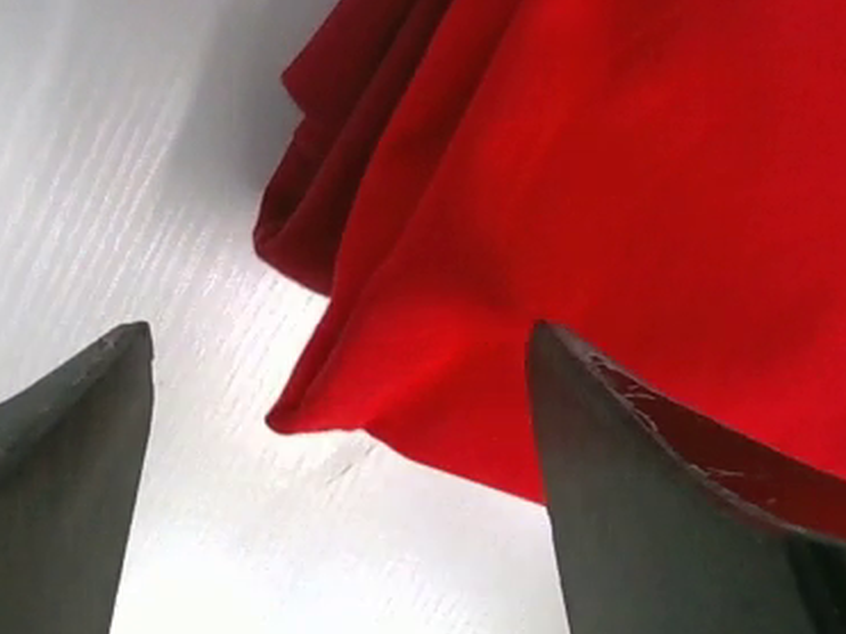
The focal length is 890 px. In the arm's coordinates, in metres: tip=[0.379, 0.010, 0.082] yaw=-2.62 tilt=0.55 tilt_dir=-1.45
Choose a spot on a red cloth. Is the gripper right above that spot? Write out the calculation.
Red cloth: at (730, 119)
Where the gripper would land: (292, 246)
Gap right in the picture ≈ 0.088 m
Gap up in the picture ≈ 0.027 m
Picture right, in the arm's axes = (cos(yaw), sin(yaw)) = (cos(-2.62), sin(-2.62)) = (-0.867, -0.498)
Picture up, in the arm's axes = (-sin(yaw), cos(yaw)) = (0.498, -0.867)
Move = gap right × picture right + gap up × picture up = 0.088 × (-0.867, -0.498) + 0.027 × (0.498, -0.867) = (-0.063, -0.067) m
New position = tip + move = (0.379, 0.010) + (-0.063, -0.067) = (0.316, -0.057) m
Distance to move = √((-0.063)² + (-0.067)²) = 0.092 m
Lined up (within 0.02 m)? 0.092 ≥ 0.02, so no
